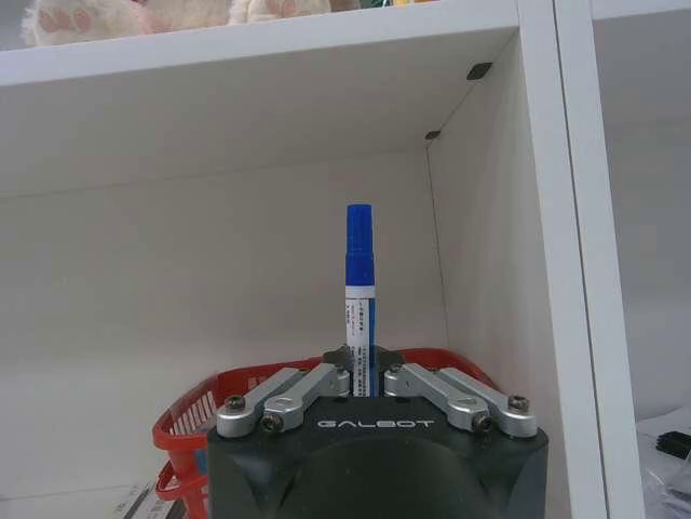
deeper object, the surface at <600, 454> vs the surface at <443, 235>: The surface at <443, 235>.
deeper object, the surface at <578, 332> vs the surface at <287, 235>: The surface at <287, 235>.
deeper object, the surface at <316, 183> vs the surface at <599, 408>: The surface at <316, 183>.
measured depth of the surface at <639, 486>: 215 millimetres.
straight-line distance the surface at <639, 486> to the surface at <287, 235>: 346 millimetres.
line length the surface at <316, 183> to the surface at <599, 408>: 325 millimetres.
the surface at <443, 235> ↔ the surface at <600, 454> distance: 245 millimetres.
